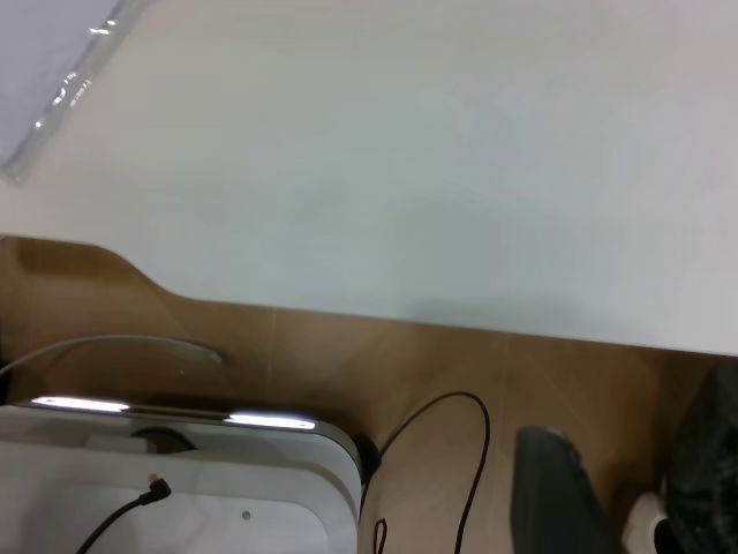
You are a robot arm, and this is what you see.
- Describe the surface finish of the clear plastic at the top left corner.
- It is shiny and wrinkled, with bright glints of reflected light.
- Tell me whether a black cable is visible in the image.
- Yes, a black cable is visible.
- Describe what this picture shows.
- Seen from above, a plain white tabletop with a clear plastic packet at its corner sits over a brown floor, where there are a white machine-like object, some cables and dark objects.
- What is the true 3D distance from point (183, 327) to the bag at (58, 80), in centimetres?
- Looks like 70.6 cm.
